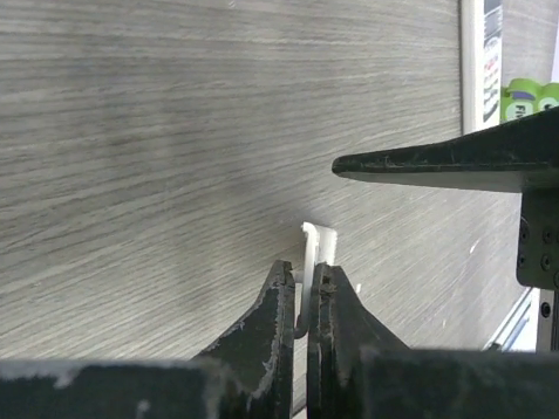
* **the spot at pixel (549,200) distance from lens:** 177mm
* **depth at the spot at pixel (67,229):** 156mm
* **the spot at pixel (121,232) observed depth:** 171mm
* **distance between the spot at pixel (156,241) and the spot at pixel (428,170):** 97mm
* **the spot at pixel (13,179) range from camera:** 142mm
